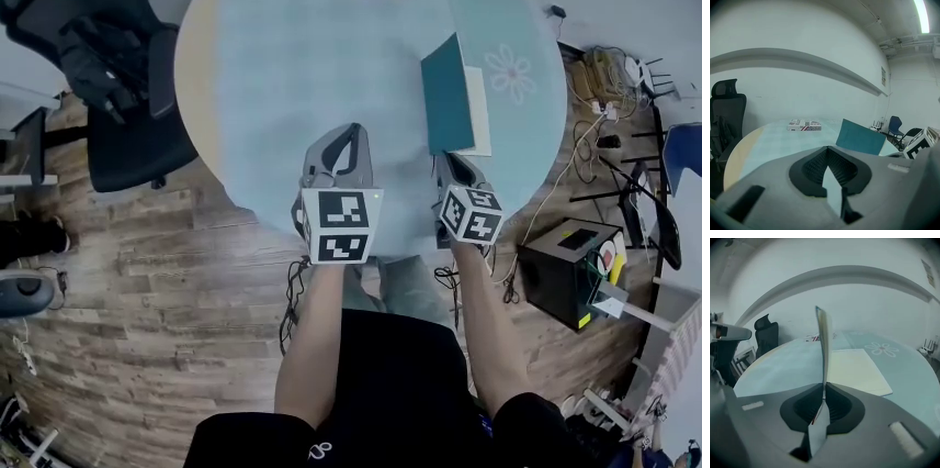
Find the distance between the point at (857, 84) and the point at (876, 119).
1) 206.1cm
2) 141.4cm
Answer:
2) 141.4cm
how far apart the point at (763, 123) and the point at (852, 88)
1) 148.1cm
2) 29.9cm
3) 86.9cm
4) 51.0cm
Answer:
1) 148.1cm
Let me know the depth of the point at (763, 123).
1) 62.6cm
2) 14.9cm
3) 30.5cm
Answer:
1) 62.6cm
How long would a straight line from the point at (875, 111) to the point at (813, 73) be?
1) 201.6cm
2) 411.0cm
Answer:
1) 201.6cm
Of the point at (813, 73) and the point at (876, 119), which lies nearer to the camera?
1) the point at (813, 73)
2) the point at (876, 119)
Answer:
1) the point at (813, 73)
